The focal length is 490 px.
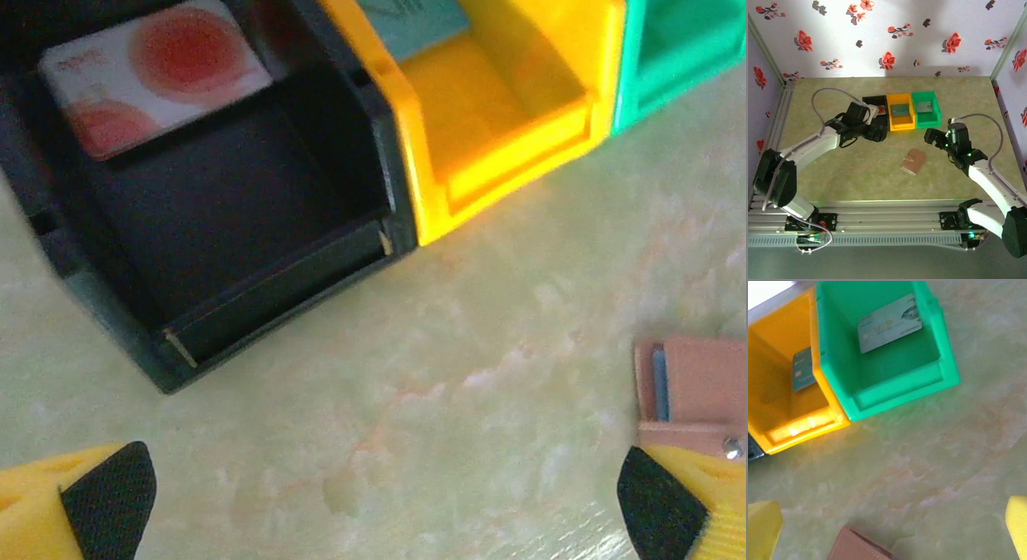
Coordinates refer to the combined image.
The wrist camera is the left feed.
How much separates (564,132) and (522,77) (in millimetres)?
52

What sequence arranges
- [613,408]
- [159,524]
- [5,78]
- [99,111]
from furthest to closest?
[613,408] > [99,111] > [159,524] > [5,78]

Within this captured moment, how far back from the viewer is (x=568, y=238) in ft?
0.865

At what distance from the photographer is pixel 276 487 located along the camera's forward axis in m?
0.209

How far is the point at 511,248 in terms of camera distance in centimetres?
25.6

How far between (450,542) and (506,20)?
0.849 ft

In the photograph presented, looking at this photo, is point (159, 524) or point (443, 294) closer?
point (159, 524)

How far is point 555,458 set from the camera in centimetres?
23.2

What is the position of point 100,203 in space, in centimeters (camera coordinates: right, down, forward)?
(-12.1, -3.4, 21.7)

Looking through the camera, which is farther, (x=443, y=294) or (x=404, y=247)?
(x=443, y=294)

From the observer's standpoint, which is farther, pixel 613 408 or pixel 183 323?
pixel 613 408

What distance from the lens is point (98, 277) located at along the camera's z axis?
147 millimetres

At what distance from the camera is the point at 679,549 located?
0.076 metres

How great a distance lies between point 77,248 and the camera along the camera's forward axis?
0.470 feet

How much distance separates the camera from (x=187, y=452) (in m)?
0.206

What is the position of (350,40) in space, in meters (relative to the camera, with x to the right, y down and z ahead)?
(-0.008, -0.087, 0.176)

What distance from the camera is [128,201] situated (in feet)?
0.723

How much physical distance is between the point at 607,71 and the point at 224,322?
0.203m

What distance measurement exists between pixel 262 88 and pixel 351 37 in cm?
7.9

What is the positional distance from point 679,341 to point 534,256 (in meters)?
0.083

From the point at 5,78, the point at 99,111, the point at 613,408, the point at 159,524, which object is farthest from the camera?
the point at 613,408

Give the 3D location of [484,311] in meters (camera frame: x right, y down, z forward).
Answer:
(0.056, 0.016, 0.245)

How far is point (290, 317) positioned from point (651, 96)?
21.6 cm
